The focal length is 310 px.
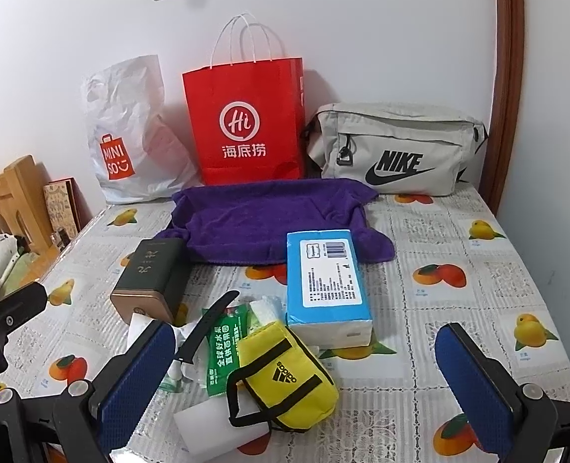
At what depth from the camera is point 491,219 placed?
511 millimetres

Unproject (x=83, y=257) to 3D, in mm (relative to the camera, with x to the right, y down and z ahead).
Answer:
(-400, 50, 512)

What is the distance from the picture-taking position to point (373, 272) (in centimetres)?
42.8

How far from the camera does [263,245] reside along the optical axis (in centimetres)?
44.2

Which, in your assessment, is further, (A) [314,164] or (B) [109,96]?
(A) [314,164]

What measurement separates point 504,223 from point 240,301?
0.69 metres

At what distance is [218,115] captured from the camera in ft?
1.92

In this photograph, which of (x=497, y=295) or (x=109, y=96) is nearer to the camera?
(x=497, y=295)

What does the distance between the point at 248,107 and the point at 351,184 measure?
0.25 metres

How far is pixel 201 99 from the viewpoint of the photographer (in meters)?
0.57

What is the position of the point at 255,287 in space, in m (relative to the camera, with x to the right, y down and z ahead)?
(-0.042, 0.078, 0.426)

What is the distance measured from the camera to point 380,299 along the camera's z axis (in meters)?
0.38

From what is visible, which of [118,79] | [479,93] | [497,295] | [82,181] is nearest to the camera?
[497,295]

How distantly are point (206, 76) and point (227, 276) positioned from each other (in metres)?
0.39

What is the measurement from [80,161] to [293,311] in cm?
89.4

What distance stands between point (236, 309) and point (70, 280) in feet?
1.15

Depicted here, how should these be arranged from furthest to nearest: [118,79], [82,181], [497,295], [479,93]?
1. [82,181]
2. [479,93]
3. [118,79]
4. [497,295]

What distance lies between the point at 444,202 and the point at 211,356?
20.65 inches

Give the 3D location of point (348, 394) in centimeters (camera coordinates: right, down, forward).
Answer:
(6.3, 16.9, 28.1)

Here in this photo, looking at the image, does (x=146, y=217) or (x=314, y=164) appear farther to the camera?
(x=314, y=164)

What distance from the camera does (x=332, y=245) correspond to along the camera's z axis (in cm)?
39.3

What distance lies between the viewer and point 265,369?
26.6 cm

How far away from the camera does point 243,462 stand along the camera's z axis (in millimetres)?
228
